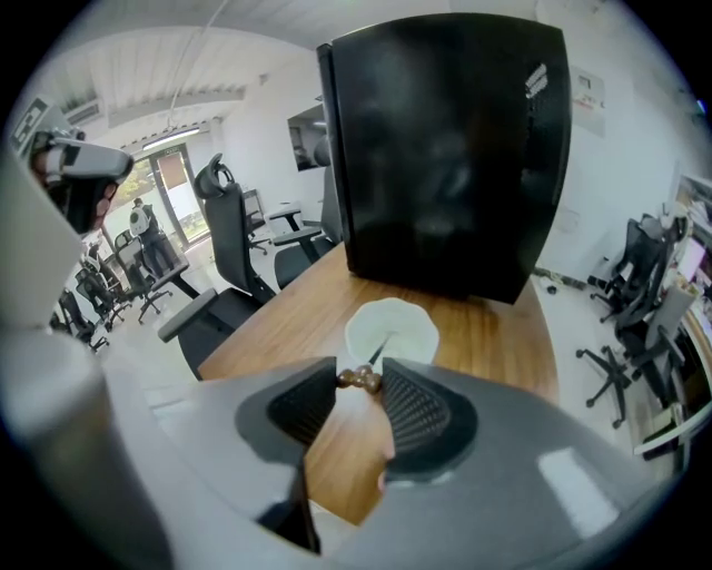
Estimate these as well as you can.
Tell me the distance between the desk at x=495, y=335 and the white cup at x=392, y=333. [inches] That's roughly 7.7in.
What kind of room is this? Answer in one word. Office
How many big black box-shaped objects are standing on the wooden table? There is one big black box-shaped object on the table.
Compute the depth of the desk at x=495, y=335 in camera coordinates. [inches] Close to 9.4in.
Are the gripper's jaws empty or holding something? Holding something
